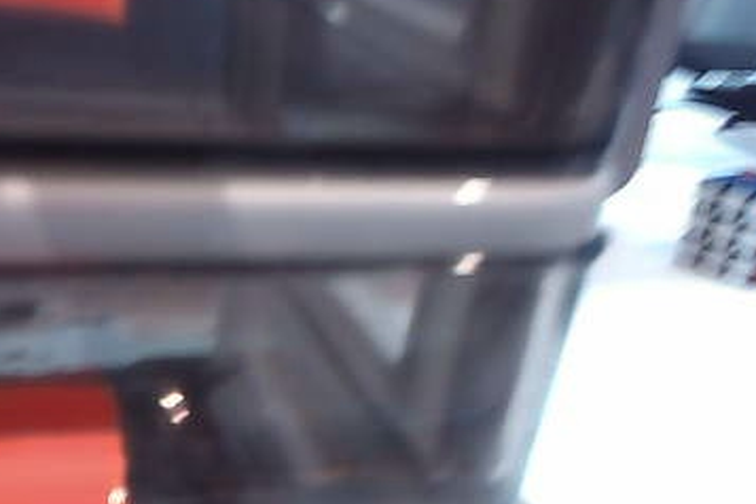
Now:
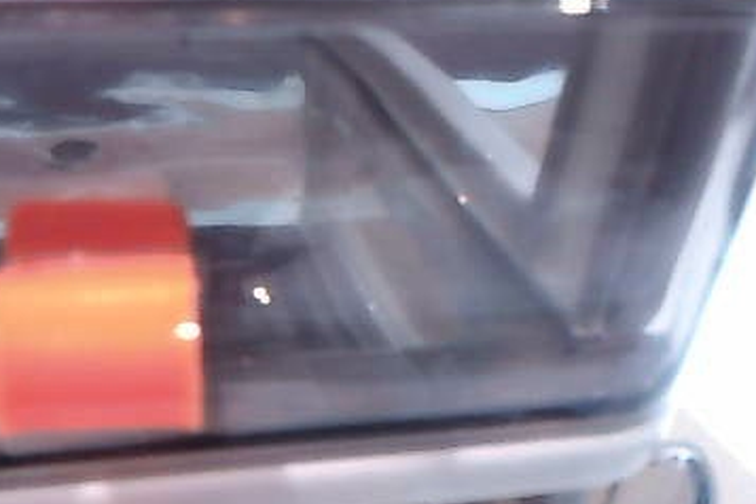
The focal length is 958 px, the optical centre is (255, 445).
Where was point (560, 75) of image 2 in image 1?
[408, 305]
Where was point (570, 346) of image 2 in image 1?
[430, 488]
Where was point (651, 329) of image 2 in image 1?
[489, 478]
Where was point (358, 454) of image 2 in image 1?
out of view
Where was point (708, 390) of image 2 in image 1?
[591, 499]
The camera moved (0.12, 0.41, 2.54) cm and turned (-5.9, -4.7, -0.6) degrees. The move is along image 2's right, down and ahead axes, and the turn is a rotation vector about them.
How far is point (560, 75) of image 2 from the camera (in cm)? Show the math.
Match in image 1: (408, 305)
Lens distortion: small
Corrected for the turn = (408, 305) rotated by (5.9, 4.7, 0.6) degrees = (496, 201)
Disparity in y = 201 - 75 = 126 px
Pixels from centre = 201 - 445 = -244 px
Depth = (focal length * move down - pixels from centre * move ahead) / disparity = (958 * 0.41 - (-244) * 2.54) / 126 = (392.78 - (-619.76)) / 126 = 1012.54 / 126 = 8.0 cm
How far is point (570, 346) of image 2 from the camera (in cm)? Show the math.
Match in image 1: (430, 488)
Lens distortion: small
Corrected for the turn = (430, 488) rotated by (5.9, 4.7, 0.6) degrees = (513, 391)
Disparity in x = 513 - 570 = -57 px
Pixels from centre = 513 - 255 = 258 px
Depth = (focal length * move right - pixels from centre * move ahead) / disparity = (958 * 0.12 - 258 * 2.54) / (-57) = (114.96 - 655.32) / (-57) = -540.36 / (-57) = 9.5 cm
